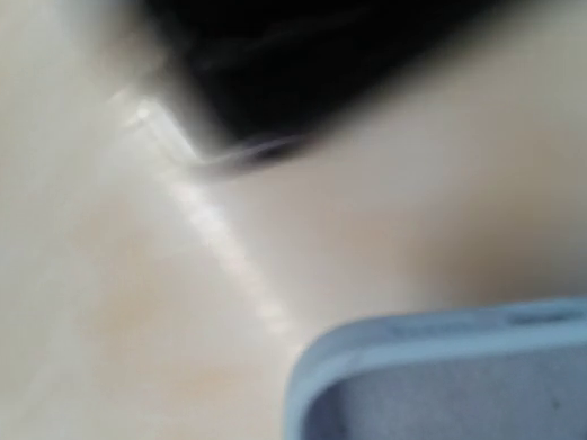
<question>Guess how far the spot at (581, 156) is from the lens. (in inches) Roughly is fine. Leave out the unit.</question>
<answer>4</answer>
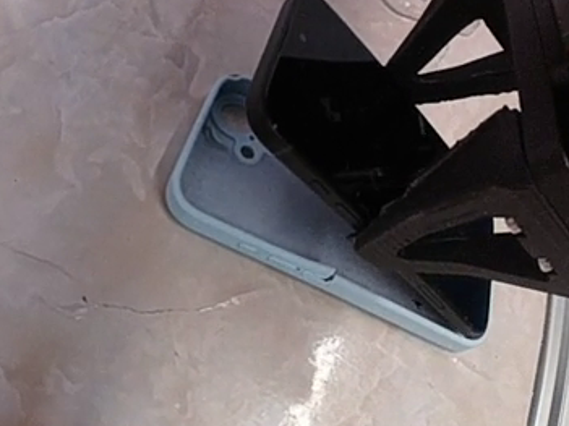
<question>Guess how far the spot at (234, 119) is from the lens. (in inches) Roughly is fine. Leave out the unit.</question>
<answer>9</answer>
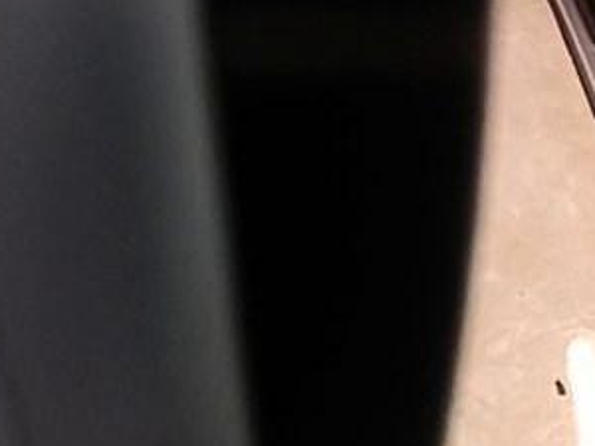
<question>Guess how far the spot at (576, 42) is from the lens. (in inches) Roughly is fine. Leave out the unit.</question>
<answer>13</answer>
